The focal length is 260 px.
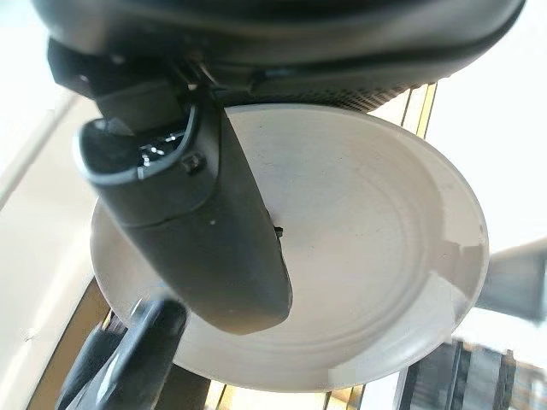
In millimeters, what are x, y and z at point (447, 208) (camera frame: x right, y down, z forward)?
(82, -1, 121)

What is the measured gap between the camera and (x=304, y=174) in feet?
0.41

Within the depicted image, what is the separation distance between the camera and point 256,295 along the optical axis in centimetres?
8.2

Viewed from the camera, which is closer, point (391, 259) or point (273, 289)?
point (273, 289)

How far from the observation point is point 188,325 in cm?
16.9

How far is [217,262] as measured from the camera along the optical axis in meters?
0.07

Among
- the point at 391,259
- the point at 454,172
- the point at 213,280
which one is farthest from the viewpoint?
the point at 391,259

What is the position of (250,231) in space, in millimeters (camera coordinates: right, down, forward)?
(-6, 5, 70)

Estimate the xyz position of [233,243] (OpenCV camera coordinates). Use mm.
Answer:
(-10, 8, 67)

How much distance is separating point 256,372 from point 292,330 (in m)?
0.04

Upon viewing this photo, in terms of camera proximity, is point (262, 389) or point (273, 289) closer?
point (273, 289)

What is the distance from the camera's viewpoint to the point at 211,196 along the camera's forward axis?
0.189 feet

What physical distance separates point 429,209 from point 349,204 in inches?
1.48

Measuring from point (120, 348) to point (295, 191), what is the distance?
9.5cm

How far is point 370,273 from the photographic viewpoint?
15.4cm

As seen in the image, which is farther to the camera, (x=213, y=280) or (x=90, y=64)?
(x=213, y=280)

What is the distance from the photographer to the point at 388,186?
125 mm

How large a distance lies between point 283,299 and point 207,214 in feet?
0.18

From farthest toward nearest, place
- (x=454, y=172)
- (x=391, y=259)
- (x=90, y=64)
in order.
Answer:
1. (x=391, y=259)
2. (x=454, y=172)
3. (x=90, y=64)

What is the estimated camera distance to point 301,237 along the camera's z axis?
0.482ft

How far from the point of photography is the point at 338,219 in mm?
140

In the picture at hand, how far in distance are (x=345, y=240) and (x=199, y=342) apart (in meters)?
0.12

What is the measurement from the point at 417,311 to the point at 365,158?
0.10 metres
